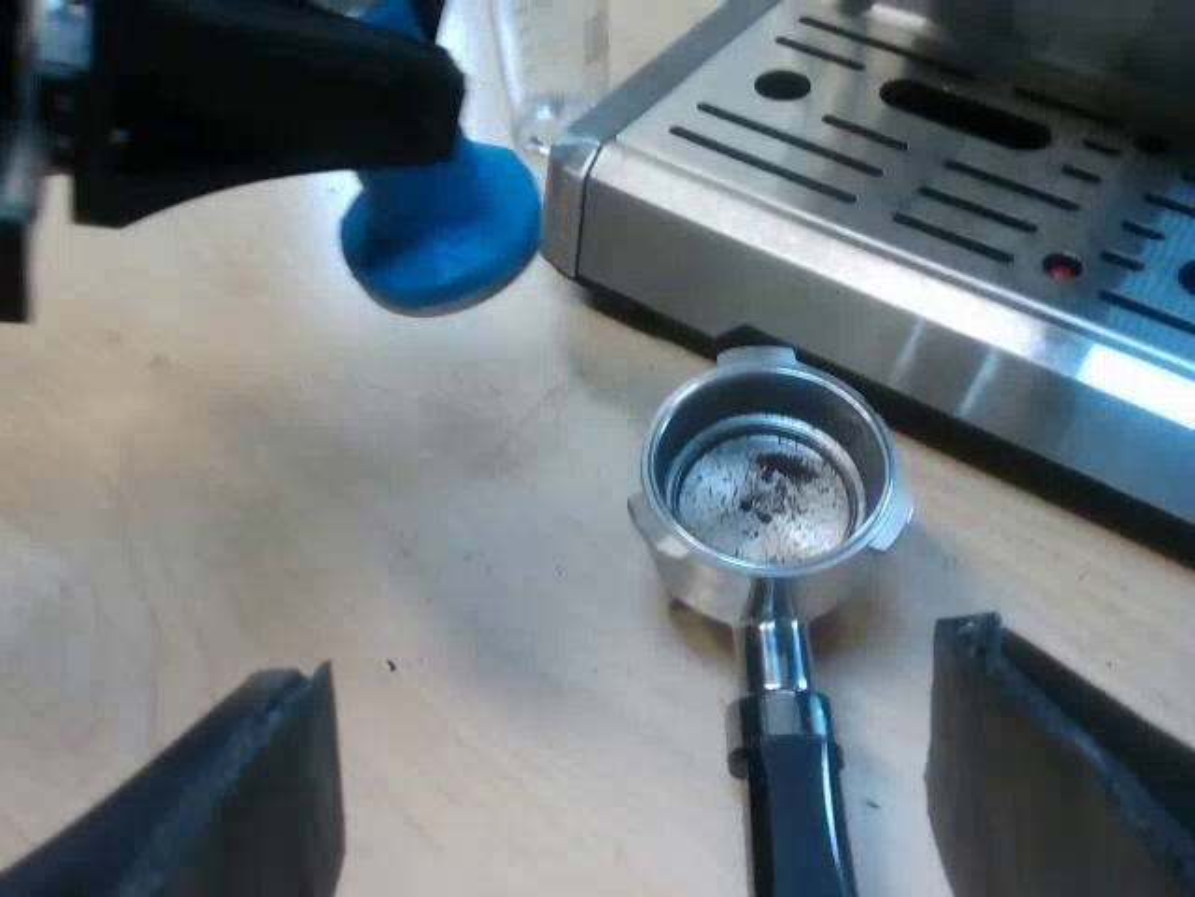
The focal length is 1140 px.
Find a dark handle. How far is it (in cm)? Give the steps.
Location: (798, 821)
Edges: (749, 821), (842, 813)
Size in the image = sqrt((842 - 749)**2 + (821 - 813)**2) = 93 px
Real size ~ 2.0 cm
Distance from the camera = focal length * real size / size in the image = 1140 * 2.0 / 93 = 24.5 cm
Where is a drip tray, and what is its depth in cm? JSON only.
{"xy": [943, 215], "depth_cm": 33.1}
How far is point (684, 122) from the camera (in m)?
0.366
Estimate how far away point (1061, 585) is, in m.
0.315
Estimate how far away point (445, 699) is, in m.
0.301
